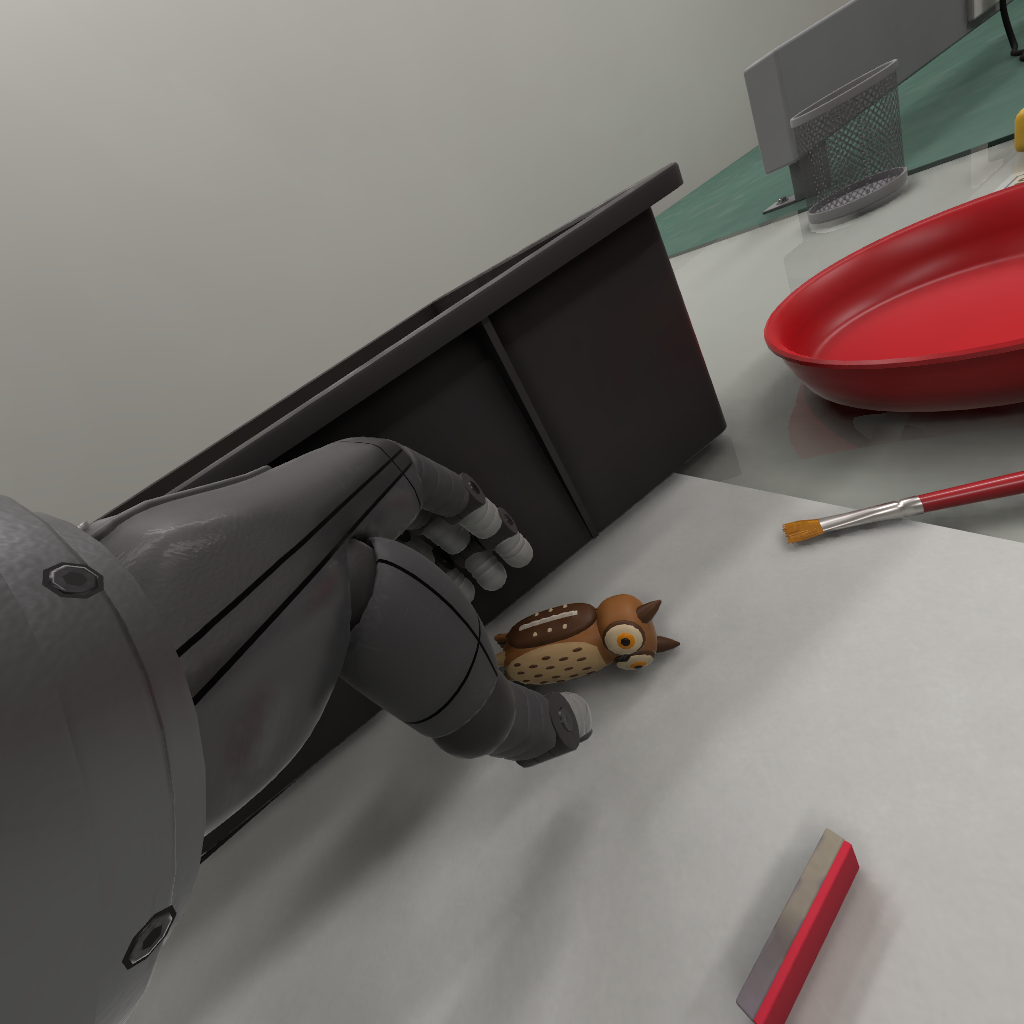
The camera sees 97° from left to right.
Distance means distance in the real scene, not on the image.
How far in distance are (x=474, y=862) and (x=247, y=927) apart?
97 mm

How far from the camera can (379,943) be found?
138 millimetres

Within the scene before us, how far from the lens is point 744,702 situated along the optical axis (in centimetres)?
13.9

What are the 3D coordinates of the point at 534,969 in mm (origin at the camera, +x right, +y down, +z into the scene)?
(6, 116, 114)

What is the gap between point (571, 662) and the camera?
16.3 cm

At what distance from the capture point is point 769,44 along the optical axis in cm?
137.6

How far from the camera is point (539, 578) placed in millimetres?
230

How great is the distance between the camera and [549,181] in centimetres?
115.1

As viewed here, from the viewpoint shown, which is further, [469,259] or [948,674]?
[469,259]

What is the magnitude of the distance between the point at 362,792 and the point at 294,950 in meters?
0.048

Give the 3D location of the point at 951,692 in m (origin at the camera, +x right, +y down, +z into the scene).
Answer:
(0.112, 0.046, 0.115)

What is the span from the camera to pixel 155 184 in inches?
32.12

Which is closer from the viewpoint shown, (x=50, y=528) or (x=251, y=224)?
(x=50, y=528)

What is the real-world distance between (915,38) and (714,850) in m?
0.948

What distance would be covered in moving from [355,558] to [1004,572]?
17.8 cm

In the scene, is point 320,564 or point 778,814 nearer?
point 320,564

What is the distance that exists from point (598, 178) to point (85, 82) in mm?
1062

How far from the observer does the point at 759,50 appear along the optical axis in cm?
136.4

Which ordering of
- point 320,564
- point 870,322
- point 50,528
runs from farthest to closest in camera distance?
point 870,322 → point 320,564 → point 50,528

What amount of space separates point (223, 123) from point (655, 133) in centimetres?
108.0

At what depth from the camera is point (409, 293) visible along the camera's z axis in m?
1.054

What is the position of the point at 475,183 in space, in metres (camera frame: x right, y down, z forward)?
(-0.086, -0.777, 1.069)

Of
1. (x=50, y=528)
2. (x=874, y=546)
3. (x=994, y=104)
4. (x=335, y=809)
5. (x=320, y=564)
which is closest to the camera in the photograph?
(x=50, y=528)
